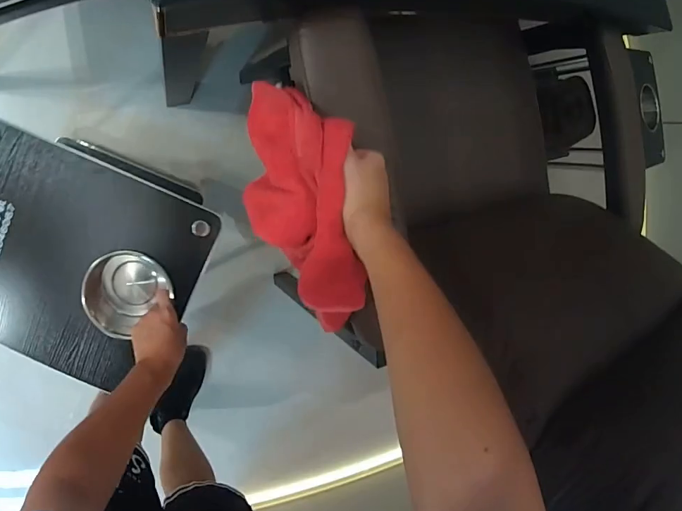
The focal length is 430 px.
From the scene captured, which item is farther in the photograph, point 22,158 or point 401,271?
point 22,158

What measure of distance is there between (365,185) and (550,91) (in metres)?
1.065

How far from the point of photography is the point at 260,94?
44.5cm

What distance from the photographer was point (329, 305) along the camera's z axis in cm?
44.0

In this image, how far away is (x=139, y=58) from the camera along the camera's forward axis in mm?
942

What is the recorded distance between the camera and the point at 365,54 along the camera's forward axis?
43.5cm

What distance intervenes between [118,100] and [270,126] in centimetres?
76.5

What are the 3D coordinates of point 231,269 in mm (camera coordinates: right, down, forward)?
(-307, 40, 1184)

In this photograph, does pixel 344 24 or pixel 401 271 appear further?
pixel 344 24

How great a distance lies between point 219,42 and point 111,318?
2.589 ft

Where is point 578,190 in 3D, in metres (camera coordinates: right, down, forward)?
(0.550, -0.132, 0.865)

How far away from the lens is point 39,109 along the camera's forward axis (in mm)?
871

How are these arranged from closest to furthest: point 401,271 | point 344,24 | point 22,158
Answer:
point 401,271 < point 344,24 < point 22,158

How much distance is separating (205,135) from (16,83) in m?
0.550

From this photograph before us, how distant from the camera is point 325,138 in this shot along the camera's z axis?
1.249 feet

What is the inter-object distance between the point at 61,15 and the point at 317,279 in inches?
40.28

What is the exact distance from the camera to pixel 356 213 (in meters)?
0.384

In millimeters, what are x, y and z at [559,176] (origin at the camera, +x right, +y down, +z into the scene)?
(497, -160, 865)

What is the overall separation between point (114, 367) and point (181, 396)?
1.811 feet

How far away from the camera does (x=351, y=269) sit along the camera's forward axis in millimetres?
405

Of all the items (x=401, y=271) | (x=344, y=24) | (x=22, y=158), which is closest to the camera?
(x=401, y=271)

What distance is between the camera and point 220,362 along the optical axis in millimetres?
1217
